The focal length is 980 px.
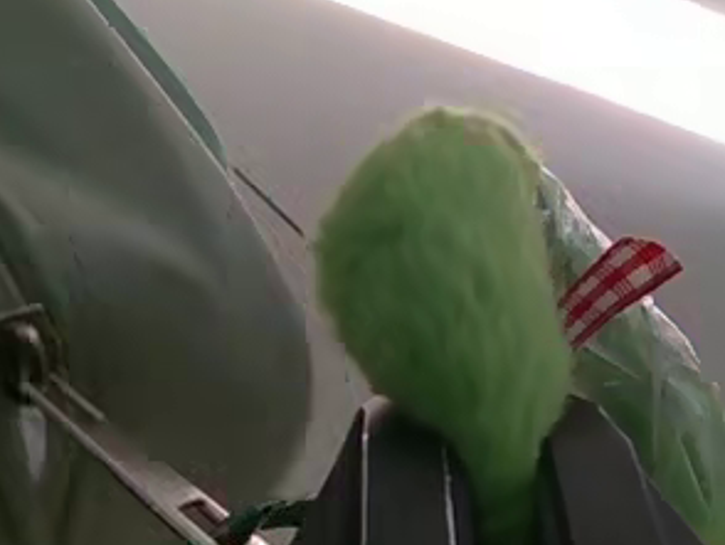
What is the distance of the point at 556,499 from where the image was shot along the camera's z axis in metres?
0.069

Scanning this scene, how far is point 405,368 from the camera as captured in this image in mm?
76

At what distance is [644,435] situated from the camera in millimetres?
104

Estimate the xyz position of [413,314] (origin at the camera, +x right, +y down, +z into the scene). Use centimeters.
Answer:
(0.4, 0.3, 7.6)

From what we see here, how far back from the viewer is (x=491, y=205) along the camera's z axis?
80 millimetres

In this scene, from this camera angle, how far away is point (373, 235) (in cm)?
7.9

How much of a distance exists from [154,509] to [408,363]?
3.7 cm

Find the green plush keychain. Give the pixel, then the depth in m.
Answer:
[447,279], 0.076 m

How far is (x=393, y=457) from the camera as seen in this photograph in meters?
0.071

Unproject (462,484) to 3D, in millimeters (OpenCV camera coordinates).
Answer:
(7, 16, 70)

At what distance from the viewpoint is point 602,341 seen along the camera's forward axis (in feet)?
0.349

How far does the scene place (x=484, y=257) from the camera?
0.077 meters
